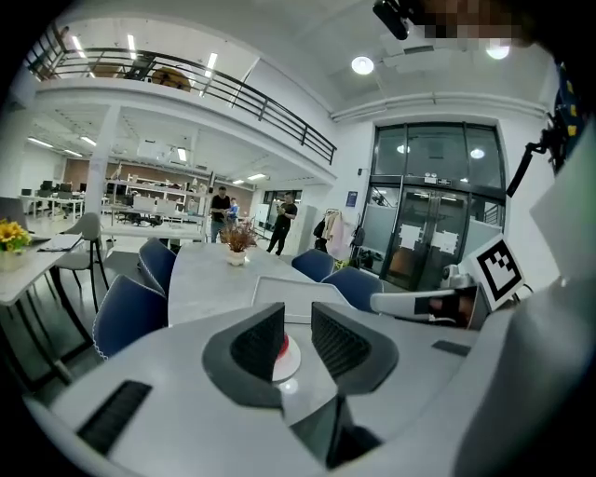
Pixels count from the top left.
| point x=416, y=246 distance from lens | 2.67 m |
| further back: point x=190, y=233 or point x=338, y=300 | point x=190, y=233 |
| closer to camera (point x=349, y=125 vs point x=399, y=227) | point x=399, y=227 |
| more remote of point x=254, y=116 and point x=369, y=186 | point x=369, y=186 |
